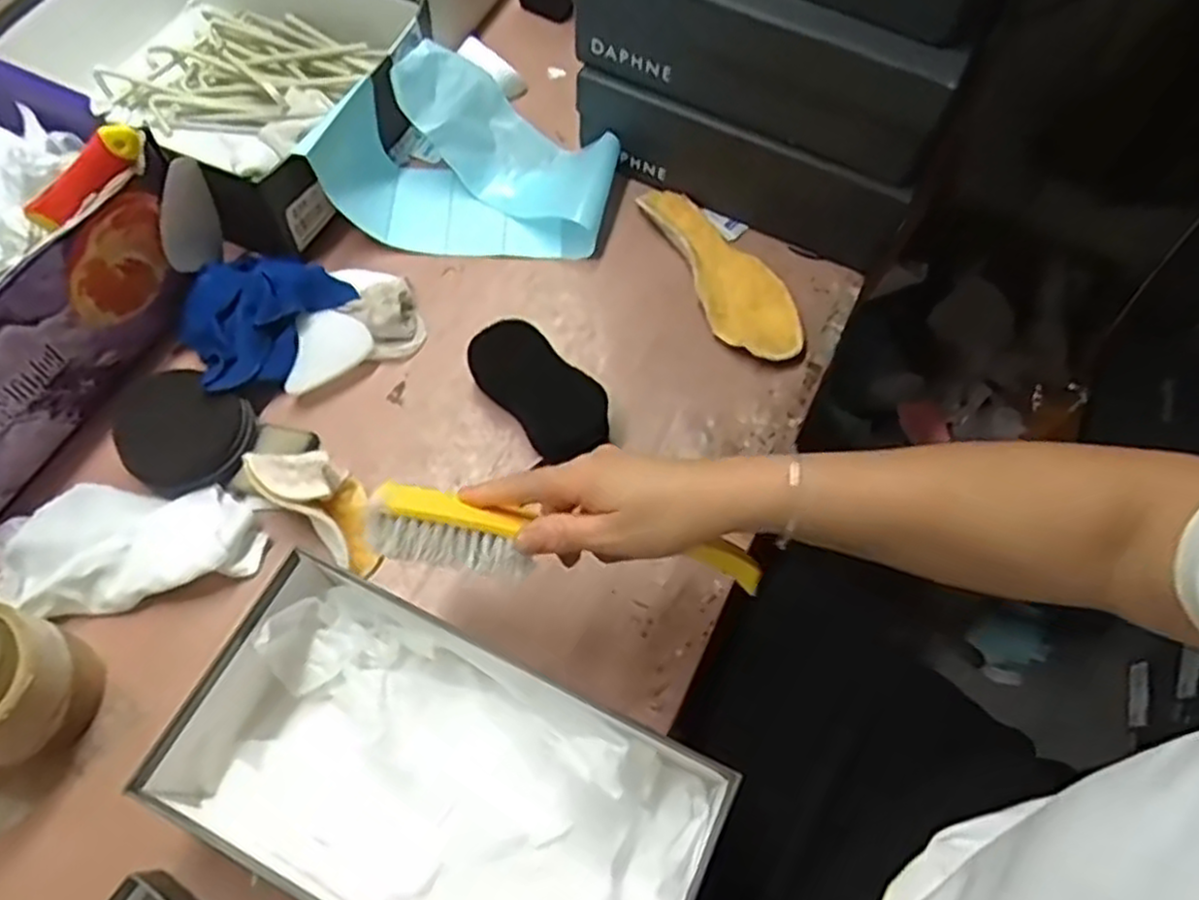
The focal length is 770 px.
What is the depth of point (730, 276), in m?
0.662
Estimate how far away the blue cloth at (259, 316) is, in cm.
61.1
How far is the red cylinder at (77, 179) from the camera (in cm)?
50.9
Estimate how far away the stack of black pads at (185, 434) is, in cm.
56.9
